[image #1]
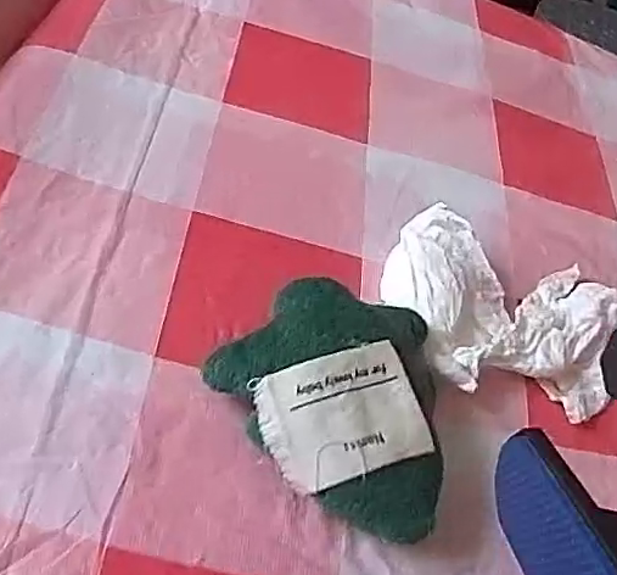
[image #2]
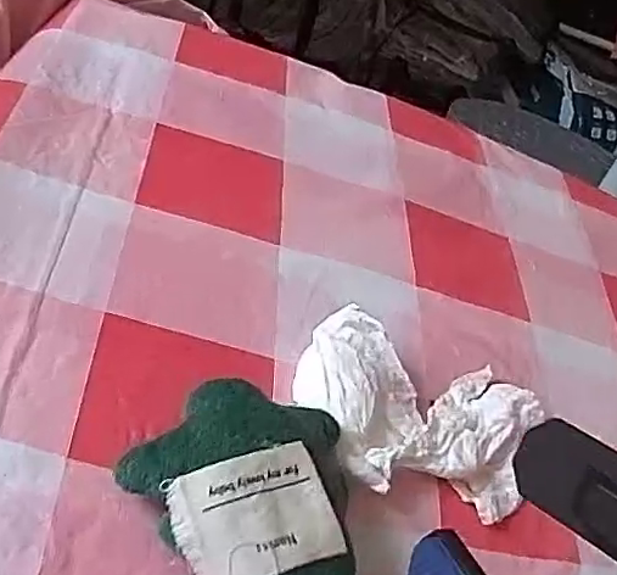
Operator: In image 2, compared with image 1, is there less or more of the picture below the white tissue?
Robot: Less
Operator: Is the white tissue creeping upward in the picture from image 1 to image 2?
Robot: No
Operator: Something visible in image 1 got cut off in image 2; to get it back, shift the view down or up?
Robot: Down
